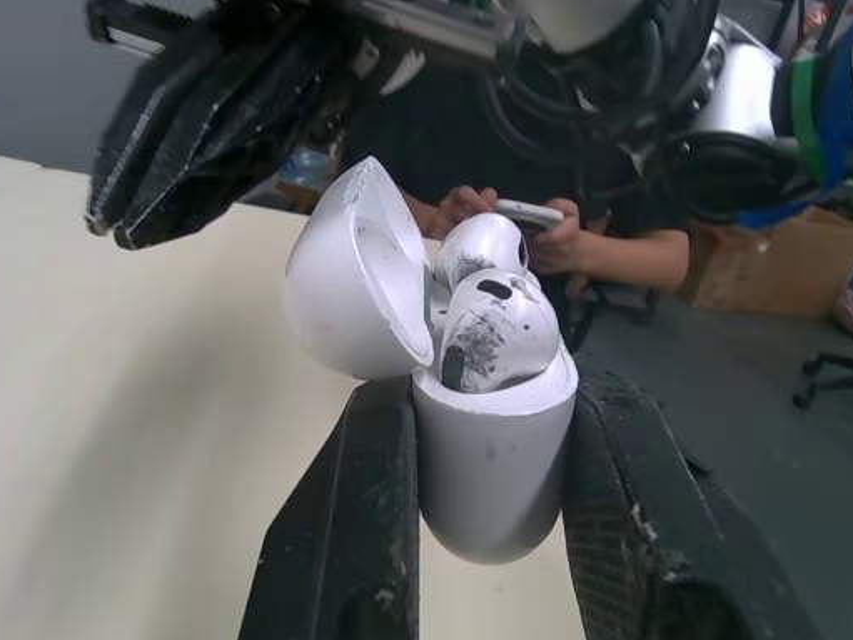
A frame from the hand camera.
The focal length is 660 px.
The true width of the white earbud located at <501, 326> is 1.4cm.
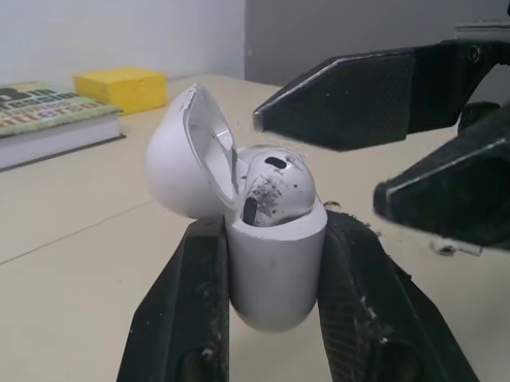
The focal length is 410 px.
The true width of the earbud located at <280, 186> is 1.4cm.
